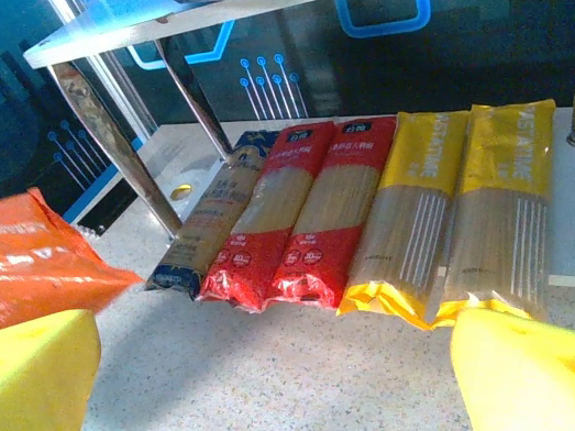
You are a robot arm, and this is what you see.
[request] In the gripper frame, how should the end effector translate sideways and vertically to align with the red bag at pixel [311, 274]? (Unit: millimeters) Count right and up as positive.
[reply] (39, -192)
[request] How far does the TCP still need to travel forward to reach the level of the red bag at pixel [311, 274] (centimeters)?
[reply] 25.1
